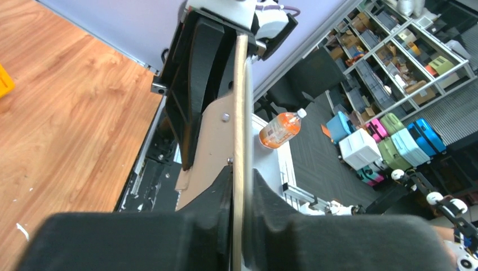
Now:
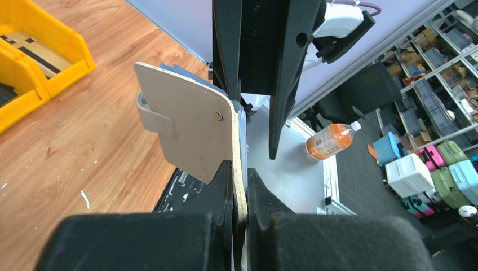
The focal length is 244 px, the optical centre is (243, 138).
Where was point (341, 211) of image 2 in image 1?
[299, 195]
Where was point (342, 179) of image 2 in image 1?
[302, 161]
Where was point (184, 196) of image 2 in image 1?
[139, 207]
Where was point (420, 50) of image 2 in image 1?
[357, 32]
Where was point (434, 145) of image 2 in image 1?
[378, 118]
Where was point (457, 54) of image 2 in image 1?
[387, 34]
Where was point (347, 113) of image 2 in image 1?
[298, 99]
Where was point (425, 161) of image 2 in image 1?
[372, 134]
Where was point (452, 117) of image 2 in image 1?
[389, 92]
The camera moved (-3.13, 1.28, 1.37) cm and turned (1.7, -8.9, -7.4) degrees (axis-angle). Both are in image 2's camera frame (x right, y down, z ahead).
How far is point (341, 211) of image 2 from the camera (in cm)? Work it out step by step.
In image 1: (299, 195)
Lens distortion: small
Without the rotation = (299, 195) rotated by (-1.7, 8.9, 7.4) degrees = (332, 215)
Shift in x = 332 − 341 = -9 px, too small to triangulate
Estimated depth ≈ 84.5 cm
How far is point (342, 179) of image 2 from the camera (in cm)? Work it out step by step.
In image 1: (302, 161)
Lens distortion: small
Without the rotation = (302, 161) rotated by (-1.7, 8.9, 7.4) degrees = (340, 180)
Shift in x = 340 − 342 = -2 px, too small to triangulate
Estimated depth ≈ 285.5 cm
